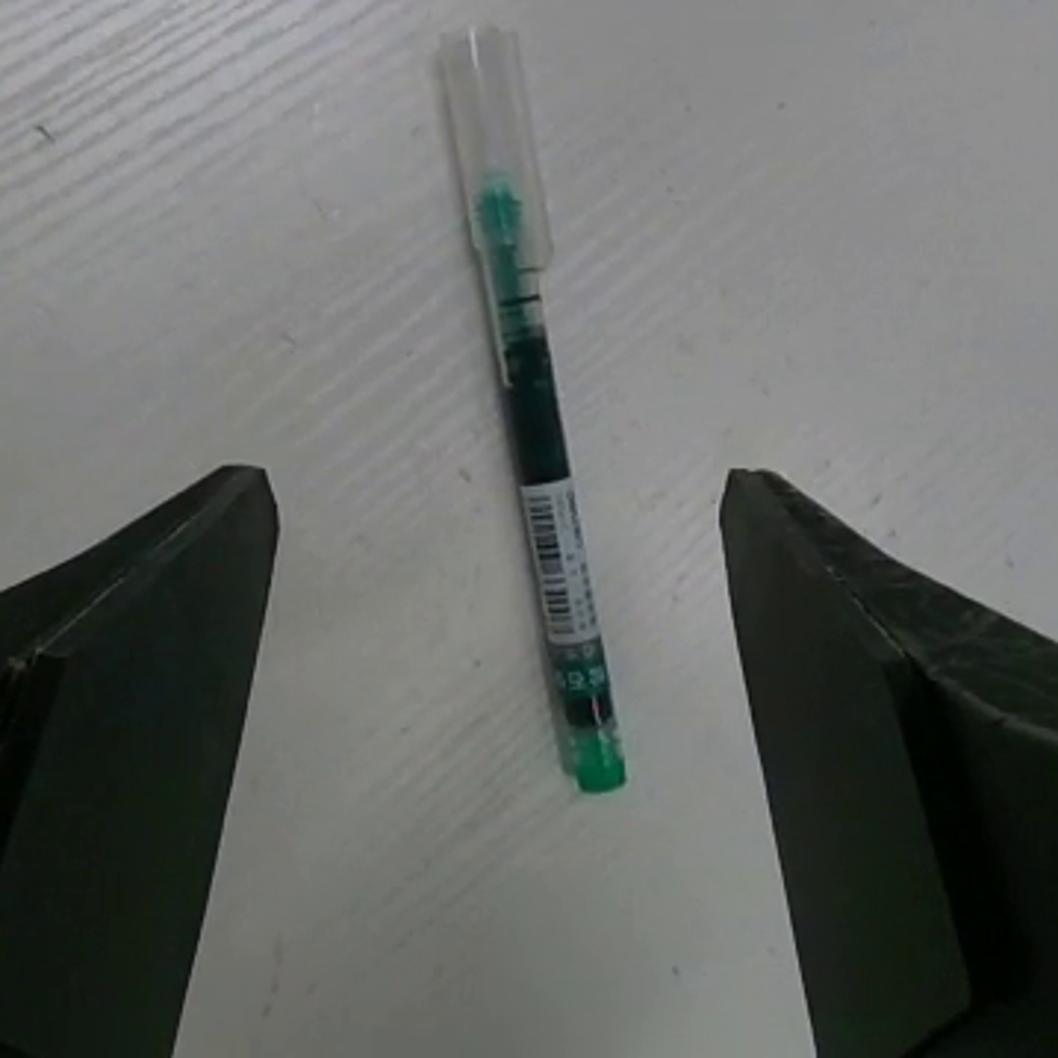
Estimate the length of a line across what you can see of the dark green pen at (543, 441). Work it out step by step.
Physical size ≈ 14.1 cm
Edge pixels: (474, 30), (603, 791)
Size in the image = √((603 - 474)² + (791 - 30)²) = 772 px
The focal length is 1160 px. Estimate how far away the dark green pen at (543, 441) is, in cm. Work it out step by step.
Depth = focal length · physical size / size in the image = 1160 · 14.1 / 772 = 21.2 cm
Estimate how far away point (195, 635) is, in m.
0.115
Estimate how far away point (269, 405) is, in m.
0.202
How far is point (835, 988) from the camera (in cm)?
9.6
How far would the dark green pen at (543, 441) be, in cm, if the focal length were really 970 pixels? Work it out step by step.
Depth = focal length · physical size / size in the image = 970 · 14.1 / 772 = 17.7 cm
